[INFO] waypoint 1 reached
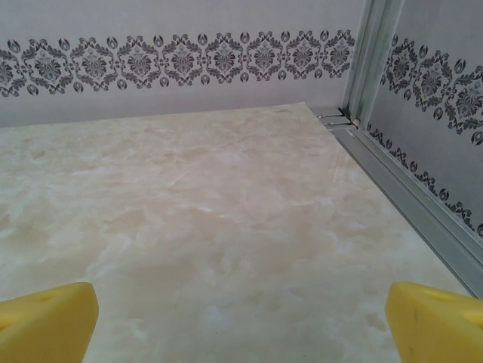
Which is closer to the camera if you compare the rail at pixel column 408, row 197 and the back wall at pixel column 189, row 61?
The rail.
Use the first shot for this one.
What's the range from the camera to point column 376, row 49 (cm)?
42.2 cm.
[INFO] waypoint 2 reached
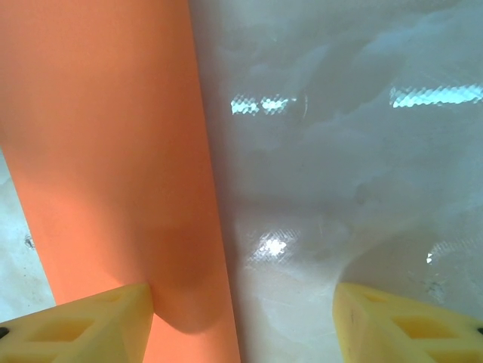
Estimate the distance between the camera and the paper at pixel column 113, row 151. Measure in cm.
9.2 cm.
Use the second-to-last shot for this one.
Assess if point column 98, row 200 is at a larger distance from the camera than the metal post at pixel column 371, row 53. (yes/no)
No.
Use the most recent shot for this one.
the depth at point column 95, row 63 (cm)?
8.5 cm.
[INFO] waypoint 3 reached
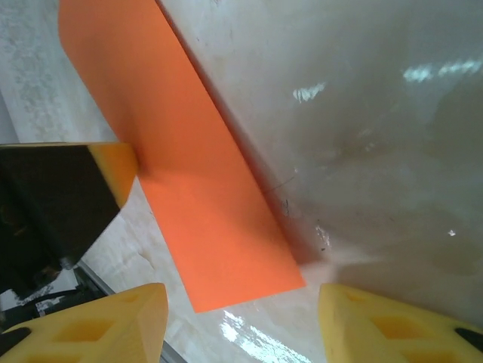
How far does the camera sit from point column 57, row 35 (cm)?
21.5 cm.
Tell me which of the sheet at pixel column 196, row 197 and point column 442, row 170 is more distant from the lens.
The sheet at pixel column 196, row 197.
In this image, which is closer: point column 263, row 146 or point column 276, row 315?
Point column 263, row 146.
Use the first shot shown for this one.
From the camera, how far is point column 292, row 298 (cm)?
21.1 cm.
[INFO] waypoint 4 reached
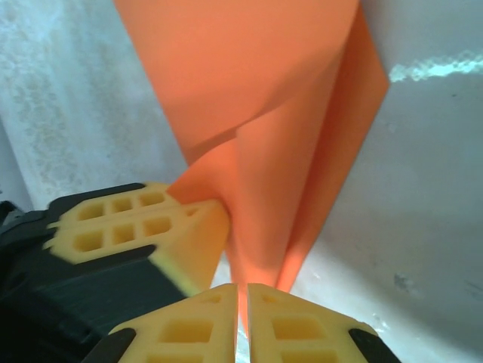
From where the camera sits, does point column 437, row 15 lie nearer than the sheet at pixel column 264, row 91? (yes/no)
Yes.
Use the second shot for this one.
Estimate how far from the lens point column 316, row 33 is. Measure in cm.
7.2 cm.
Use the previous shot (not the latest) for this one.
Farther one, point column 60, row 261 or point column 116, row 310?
Point column 60, row 261.
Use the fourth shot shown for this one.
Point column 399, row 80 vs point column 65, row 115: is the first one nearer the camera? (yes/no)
Yes.
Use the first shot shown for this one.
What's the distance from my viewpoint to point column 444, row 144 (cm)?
34.0 cm.
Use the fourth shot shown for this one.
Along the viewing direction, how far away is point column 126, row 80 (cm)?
15.8 cm.
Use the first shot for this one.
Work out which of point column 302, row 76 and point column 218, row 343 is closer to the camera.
Point column 218, row 343.
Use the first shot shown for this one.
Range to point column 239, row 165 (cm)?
33.4 cm.
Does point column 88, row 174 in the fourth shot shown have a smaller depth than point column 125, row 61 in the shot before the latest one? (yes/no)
No.
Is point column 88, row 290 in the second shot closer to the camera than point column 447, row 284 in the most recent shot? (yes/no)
No.
